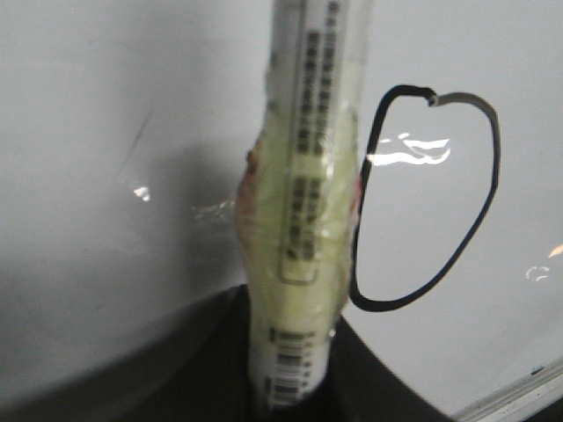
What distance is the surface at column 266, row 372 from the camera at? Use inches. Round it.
3 in
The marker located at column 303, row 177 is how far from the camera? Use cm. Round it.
6 cm
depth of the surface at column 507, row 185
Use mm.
170 mm
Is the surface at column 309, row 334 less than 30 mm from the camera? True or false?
false
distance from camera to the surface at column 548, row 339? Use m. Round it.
0.21 m
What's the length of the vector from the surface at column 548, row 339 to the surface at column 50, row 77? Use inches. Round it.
9 in
